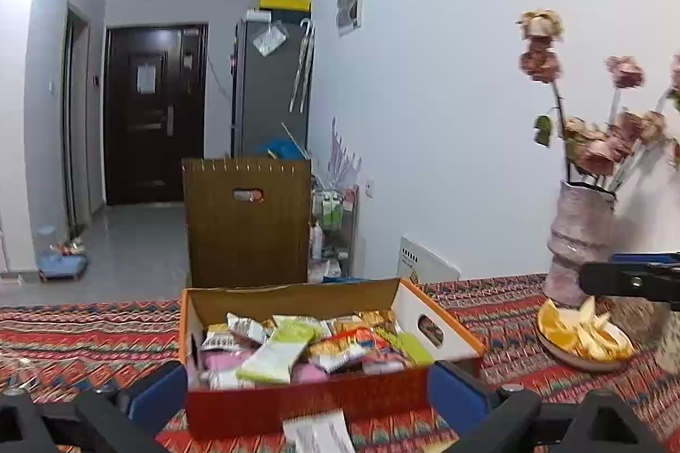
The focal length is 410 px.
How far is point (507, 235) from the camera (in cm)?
109.1
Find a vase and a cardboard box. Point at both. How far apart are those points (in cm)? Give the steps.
Vase: at (583, 224), depth ≈ 65.4 cm
Cardboard box: at (249, 209), depth ≈ 123.8 cm
Offset in the image plane ≈ 70.5 cm
Depth offset = 123.8 - 65.4 = 58.4 cm
Total distance = √(offset in the image plane² + depth offset²) = √(70.5² + 58.4²) = 91.5 cm
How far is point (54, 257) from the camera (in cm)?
249.5
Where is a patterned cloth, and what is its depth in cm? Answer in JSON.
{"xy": [80, 346], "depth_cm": 50.9}
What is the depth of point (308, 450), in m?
0.359
